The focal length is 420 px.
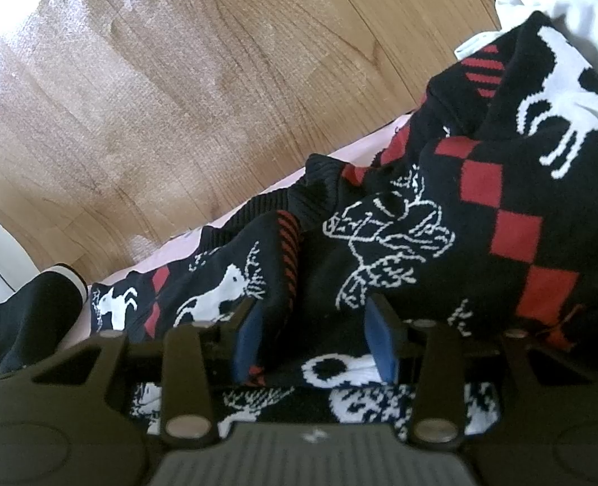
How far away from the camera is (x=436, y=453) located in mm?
53

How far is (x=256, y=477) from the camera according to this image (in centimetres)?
4.8

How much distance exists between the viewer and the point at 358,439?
0.187ft

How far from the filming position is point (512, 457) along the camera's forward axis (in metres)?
0.05

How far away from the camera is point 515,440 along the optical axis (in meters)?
0.05

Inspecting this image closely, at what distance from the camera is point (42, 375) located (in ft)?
0.23

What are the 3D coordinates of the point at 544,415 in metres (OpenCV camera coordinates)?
(0.038, 0.028, 0.053)

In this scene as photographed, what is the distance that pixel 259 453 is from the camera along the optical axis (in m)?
0.05

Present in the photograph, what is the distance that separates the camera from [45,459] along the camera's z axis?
0.05 m

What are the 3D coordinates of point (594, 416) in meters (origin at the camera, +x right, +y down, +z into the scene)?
(0.047, 0.029, 0.050)

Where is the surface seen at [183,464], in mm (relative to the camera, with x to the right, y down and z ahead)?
(-16, 31, 51)

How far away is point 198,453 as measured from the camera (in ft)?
0.17
